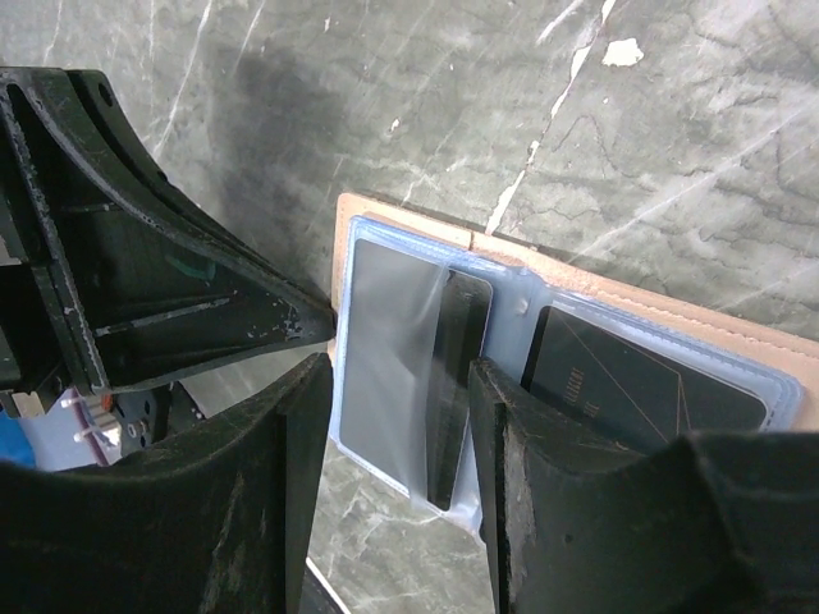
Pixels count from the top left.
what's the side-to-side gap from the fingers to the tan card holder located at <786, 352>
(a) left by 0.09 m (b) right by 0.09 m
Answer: (b) right by 0.09 m
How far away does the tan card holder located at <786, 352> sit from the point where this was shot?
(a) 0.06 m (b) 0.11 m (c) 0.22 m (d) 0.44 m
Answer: (b) 0.11 m
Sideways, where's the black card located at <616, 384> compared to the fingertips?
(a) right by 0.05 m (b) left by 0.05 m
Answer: (a) right by 0.05 m
